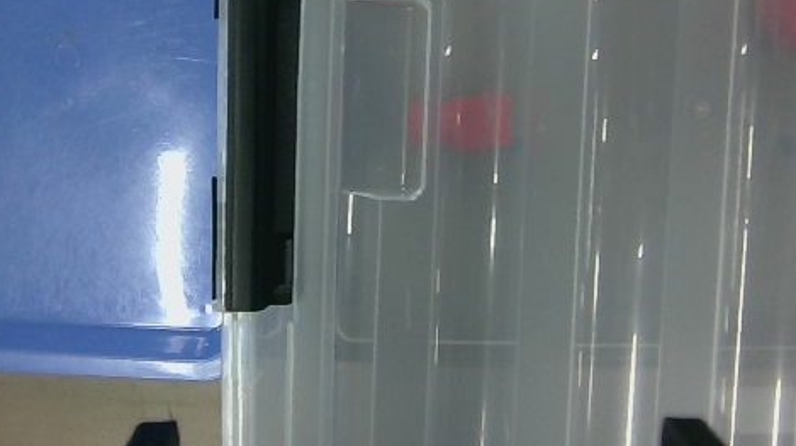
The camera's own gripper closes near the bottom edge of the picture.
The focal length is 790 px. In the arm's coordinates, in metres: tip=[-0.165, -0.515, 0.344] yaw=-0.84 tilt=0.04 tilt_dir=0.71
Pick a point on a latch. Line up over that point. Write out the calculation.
Latch: pixel (255, 92)
Going straight down, the gripper lands at: (383, 202)
Gap right in the image ≈ -0.056 m
Gap up in the image ≈ 0.069 m
Image right, in the arm's axes = (cos(yaw), sin(yaw)) = (cos(-0.84), sin(-0.84)) = (0.667, -0.745)
Image up, in the arm's axes = (-sin(yaw), cos(yaw)) = (0.745, 0.667)
Move = gap right × image right + gap up × image up = -0.056 × (0.667, -0.745) + 0.069 × (0.745, 0.667) = (0.014, 0.088) m
Goal = tip + move = (-0.165, -0.515) + (0.014, 0.088) = (-0.151, -0.427) m
Distance to move = √(0.014² + 0.088²) = 0.089 m
Lined up before moving (within 0.02 m)? 0.089 ≥ 0.02, so no
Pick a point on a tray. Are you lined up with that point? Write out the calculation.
Tray: pixel (22, 92)
Going straight down, the gripper lands at: (383, 202)
Gap right in the image ≈ -0.226 m
Gap up in the image ≈ 0.071 m
Image right, in the arm's axes = (cos(yaw), sin(yaw)) = (cos(-0.84), sin(-0.84)) = (0.667, -0.745)
Image up, in the arm's axes = (-sin(yaw), cos(yaw)) = (0.745, 0.667)
Move = gap right × image right + gap up × image up = -0.226 × (0.667, -0.745) + 0.071 × (0.745, 0.667) = (-0.098, 0.216) m
Goal = tip + move = (-0.165, -0.515) + (-0.098, 0.216) = (-0.263, -0.299) m
Distance to move = √((-0.098)² + 0.216²) = 0.237 m
Lined up (within 0.02 m)? 0.237 ≥ 0.02, so no
